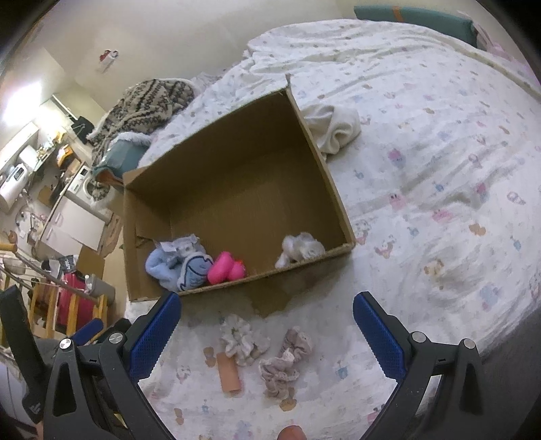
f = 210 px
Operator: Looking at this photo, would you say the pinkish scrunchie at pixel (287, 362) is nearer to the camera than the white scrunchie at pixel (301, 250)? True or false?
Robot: True.
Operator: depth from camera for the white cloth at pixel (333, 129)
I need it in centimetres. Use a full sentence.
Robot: From the lens, the white cloth at pixel (333, 129) is about 27 cm away.
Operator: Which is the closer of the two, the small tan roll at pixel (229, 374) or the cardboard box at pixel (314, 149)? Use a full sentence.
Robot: Depth-wise, of the small tan roll at pixel (229, 374) and the cardboard box at pixel (314, 149), the nearer is the cardboard box.
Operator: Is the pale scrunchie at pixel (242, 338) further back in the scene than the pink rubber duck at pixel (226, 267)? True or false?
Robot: False.
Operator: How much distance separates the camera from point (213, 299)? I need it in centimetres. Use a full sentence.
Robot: Point (213, 299) has a depth from the camera of 27 cm.
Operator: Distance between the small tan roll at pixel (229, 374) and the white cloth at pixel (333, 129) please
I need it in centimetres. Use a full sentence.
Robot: distance from the small tan roll at pixel (229, 374) to the white cloth at pixel (333, 129) is roughly 35 cm
